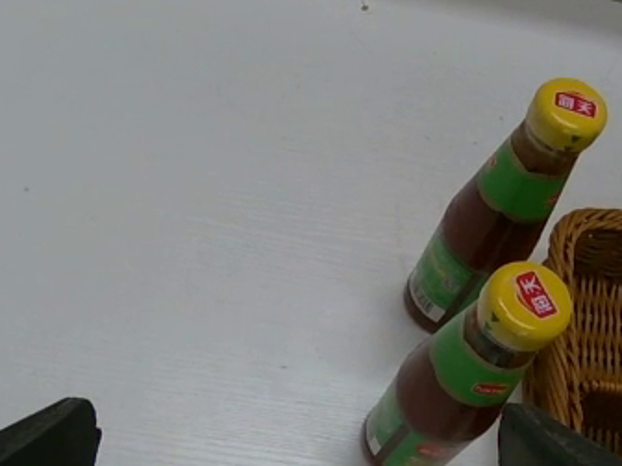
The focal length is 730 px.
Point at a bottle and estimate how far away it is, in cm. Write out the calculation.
Pixel: (491, 226)
Edge pixels: (468, 183), (543, 228)
Size in the image = sqrt((543 - 468)**2 + (228 - 183)**2) = 87 px
Physical size ~ 4.4 cm
Distance from the camera = focal length * physical size / size in the image = 730 * 4.4 / 87 = 36.9 cm
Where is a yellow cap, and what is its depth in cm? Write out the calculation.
Pixel: (565, 115)
Edge pixels: (533, 98), (601, 132)
Size in the image = sqrt((601 - 533)**2 + (132 - 98)**2) = 76 px
Physical size ~ 3.2 cm
Distance from the camera = focal length * physical size / size in the image = 730 * 3.2 / 76 = 30.7 cm
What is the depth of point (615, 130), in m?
0.572
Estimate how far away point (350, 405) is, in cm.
44.2
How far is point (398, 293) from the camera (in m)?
0.480
